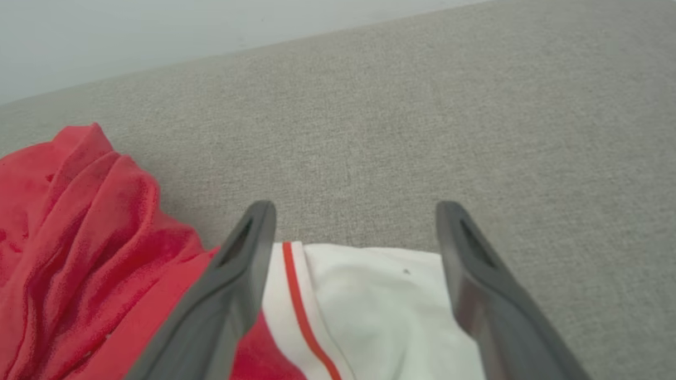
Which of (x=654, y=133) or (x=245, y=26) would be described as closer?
(x=654, y=133)

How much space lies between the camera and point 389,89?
0.975 ft

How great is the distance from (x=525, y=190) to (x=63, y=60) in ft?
2.122

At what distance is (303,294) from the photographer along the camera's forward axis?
14.9cm

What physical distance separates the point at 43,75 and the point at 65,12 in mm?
115

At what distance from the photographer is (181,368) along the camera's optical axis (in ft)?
0.214

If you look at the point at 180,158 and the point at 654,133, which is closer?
the point at 654,133

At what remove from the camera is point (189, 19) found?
552 millimetres

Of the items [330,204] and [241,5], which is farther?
[241,5]

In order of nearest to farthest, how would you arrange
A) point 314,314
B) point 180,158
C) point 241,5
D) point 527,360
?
point 527,360
point 314,314
point 180,158
point 241,5

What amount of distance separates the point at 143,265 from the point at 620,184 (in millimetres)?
237

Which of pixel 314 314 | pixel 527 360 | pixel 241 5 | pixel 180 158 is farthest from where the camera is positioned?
pixel 241 5

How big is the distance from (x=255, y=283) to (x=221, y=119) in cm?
24.1

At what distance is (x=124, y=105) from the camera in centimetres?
36.0

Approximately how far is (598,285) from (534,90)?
5.80 inches

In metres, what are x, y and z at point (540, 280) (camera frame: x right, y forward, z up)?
(0.091, 0.178, -0.041)

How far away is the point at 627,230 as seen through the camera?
0.614ft

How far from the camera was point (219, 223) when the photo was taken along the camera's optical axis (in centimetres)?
23.1

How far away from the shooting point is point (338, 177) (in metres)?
0.239

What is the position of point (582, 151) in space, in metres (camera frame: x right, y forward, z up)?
(0.140, 0.225, 0.022)

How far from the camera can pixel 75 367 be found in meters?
0.162

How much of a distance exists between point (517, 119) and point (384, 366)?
178 mm

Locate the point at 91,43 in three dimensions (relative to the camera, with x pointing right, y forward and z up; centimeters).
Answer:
(-34.5, 56.9, 20.5)
